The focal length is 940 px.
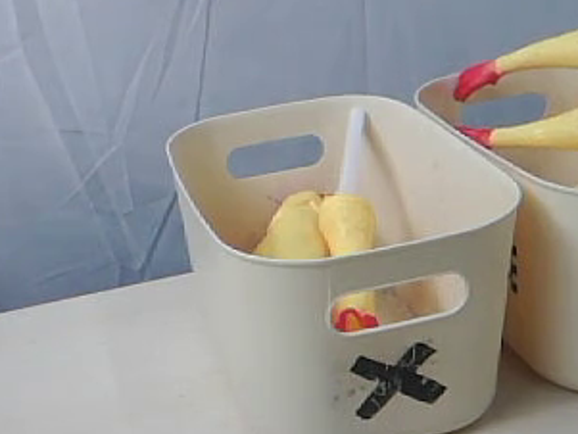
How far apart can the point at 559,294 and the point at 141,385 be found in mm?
281

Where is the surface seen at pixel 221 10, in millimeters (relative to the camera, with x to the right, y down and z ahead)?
(-60, -182, 845)

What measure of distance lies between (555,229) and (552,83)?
0.247 metres

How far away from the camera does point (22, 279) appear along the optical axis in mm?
939

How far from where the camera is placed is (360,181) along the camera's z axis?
0.735 metres

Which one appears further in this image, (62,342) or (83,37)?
(83,37)

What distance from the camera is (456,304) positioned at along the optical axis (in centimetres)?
54.4

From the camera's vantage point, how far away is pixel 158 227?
3.059ft

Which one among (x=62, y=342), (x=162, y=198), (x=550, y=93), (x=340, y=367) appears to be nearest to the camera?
(x=340, y=367)

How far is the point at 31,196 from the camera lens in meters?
0.891

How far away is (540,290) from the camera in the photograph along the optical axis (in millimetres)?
596

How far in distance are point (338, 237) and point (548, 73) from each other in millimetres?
259

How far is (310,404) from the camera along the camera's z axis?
1.753 ft

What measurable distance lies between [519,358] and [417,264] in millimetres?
185

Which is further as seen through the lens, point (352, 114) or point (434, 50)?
point (434, 50)

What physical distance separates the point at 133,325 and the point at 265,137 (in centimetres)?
17.7

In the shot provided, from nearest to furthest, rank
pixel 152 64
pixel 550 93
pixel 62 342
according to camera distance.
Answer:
pixel 62 342 → pixel 550 93 → pixel 152 64

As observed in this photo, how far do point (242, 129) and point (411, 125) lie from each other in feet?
0.405

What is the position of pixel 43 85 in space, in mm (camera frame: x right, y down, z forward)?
(-220, -118, 837)

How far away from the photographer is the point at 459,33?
934 mm

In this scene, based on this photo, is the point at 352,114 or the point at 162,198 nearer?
the point at 352,114

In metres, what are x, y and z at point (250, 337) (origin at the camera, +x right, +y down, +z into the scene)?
(-0.022, 0.068, 0.536)

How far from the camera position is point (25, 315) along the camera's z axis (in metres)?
0.746
